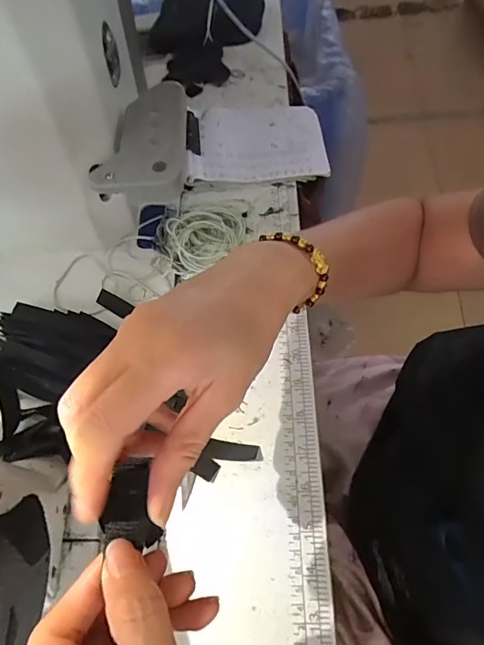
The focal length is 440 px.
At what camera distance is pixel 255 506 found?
31.2 cm

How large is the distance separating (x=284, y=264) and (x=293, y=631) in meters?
0.228

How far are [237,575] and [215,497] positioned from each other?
0.051m

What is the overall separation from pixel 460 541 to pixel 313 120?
411 millimetres

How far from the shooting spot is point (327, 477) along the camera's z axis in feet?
1.698

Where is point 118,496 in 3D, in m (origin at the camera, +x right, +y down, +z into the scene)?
(-0.051, 0.072, 0.182)

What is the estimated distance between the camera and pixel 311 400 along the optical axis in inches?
13.42

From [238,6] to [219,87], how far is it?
141 millimetres

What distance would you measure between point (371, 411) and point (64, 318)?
34.5cm

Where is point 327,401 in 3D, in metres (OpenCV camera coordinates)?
(0.100, 0.092, 0.514)

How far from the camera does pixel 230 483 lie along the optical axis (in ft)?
1.048

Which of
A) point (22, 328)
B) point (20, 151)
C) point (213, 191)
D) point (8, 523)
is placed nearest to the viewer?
point (8, 523)

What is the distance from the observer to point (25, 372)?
1.137ft

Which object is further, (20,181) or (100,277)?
(100,277)

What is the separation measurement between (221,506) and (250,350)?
6.52 inches

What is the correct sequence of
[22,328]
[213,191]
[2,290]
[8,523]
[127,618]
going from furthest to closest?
1. [213,191]
2. [2,290]
3. [22,328]
4. [8,523]
5. [127,618]

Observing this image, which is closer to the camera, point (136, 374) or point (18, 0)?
point (136, 374)

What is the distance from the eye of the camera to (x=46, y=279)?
1.311ft

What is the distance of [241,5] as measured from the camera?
1.882 ft

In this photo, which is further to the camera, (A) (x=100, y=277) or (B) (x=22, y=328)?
(A) (x=100, y=277)

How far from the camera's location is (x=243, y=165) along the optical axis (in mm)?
443

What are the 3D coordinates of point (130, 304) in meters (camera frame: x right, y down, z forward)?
(-0.097, -0.015, 0.385)

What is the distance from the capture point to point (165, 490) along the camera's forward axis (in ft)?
0.591
